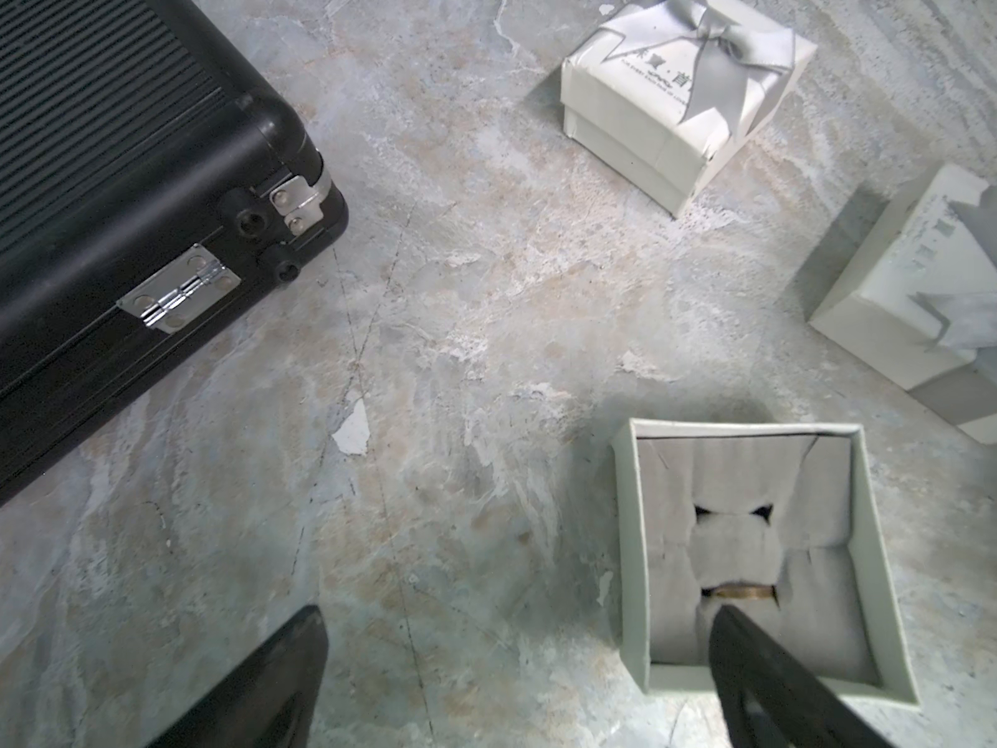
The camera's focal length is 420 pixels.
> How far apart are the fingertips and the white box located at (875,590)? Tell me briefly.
Close to 107 mm.
